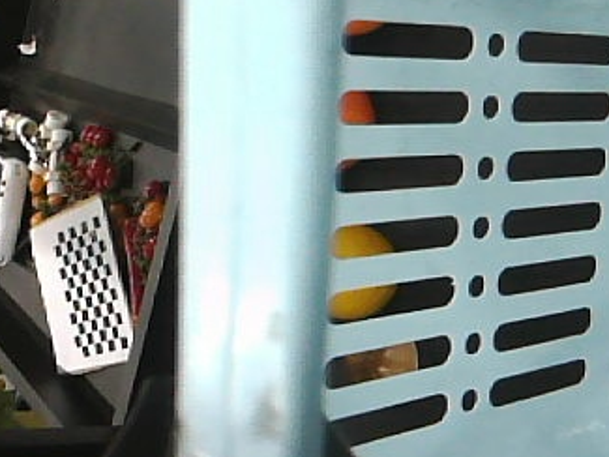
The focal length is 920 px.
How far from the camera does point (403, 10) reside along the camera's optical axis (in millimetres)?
242

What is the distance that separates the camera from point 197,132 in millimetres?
82

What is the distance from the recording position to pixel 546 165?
285 millimetres

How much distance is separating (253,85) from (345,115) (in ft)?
0.543

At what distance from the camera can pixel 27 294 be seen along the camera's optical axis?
1389 millimetres

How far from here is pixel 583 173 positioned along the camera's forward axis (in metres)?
0.296

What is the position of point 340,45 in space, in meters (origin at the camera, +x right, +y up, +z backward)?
(0.003, 0.016, -0.079)

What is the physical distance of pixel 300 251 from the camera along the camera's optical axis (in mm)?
79

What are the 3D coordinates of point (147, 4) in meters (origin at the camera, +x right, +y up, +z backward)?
(-0.204, 0.292, -1.193)

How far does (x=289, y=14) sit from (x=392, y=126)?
172mm

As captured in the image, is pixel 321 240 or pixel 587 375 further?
pixel 587 375

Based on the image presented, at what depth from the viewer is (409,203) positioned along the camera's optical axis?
10.02 inches

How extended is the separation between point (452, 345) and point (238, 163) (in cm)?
20.3

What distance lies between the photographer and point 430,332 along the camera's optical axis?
26.6cm

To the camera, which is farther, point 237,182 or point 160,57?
point 160,57

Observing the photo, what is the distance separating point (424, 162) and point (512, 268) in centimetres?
5.0

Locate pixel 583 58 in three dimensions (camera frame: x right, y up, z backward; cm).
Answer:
(8.3, 5.1, -28.6)

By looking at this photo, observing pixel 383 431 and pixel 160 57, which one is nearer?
pixel 383 431

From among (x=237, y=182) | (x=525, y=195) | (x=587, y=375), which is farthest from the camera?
(x=587, y=375)

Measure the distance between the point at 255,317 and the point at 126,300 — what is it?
1066mm

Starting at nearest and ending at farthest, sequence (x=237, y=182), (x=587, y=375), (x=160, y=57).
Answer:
1. (x=237, y=182)
2. (x=587, y=375)
3. (x=160, y=57)

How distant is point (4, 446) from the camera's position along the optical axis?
2.899ft
